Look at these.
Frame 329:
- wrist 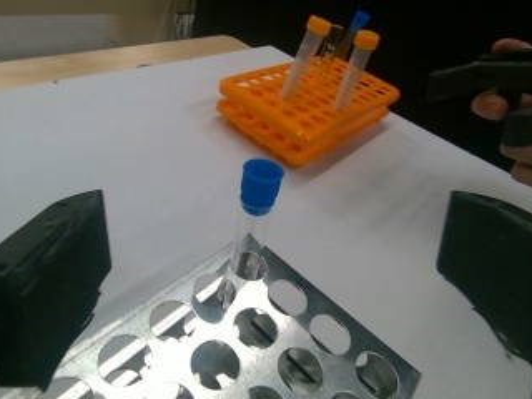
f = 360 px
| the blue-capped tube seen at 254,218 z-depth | 15 cm |
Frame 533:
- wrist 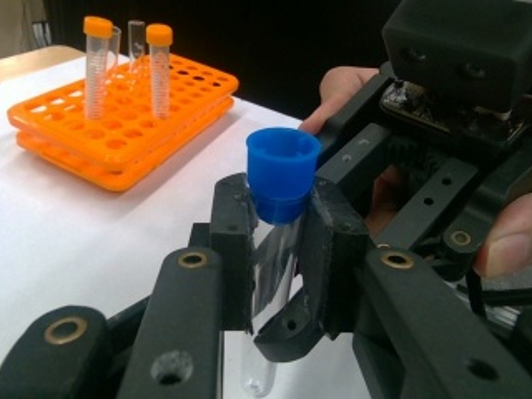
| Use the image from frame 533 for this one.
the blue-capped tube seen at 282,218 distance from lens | 9 cm |
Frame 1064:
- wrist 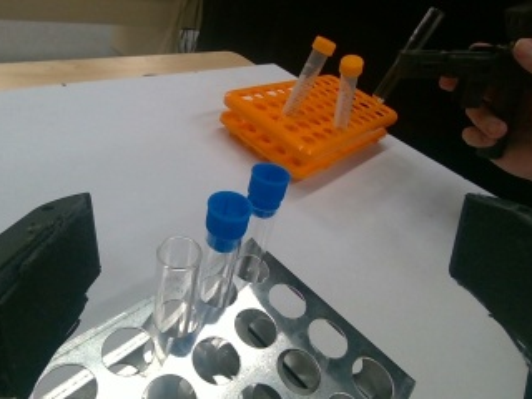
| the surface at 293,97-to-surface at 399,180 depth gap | 9 cm |
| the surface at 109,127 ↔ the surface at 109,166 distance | 7 cm |
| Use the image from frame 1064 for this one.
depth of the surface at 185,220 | 29 cm |
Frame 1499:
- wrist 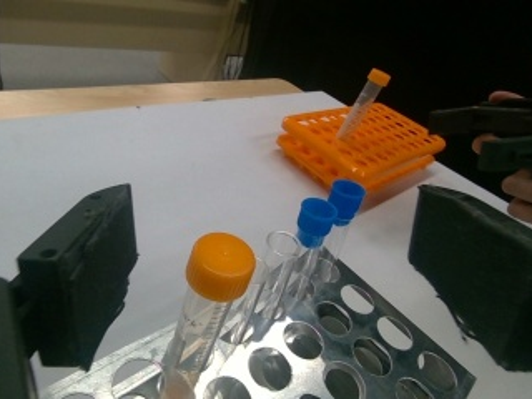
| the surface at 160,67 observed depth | 221 cm |
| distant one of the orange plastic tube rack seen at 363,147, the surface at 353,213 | The orange plastic tube rack seen at 363,147 |
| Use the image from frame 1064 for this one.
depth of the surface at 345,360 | 16 cm |
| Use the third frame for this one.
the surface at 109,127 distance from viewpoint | 35 cm |
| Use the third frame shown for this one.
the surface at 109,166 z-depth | 31 cm |
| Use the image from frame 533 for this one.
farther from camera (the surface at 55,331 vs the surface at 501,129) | The surface at 501,129 |
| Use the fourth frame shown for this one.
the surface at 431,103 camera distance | 113 cm |
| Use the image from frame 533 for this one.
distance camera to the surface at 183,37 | 115 cm |
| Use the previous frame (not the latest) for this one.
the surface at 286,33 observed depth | 133 cm |
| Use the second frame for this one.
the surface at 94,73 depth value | 29 cm |
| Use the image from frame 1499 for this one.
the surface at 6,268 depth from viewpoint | 22 cm |
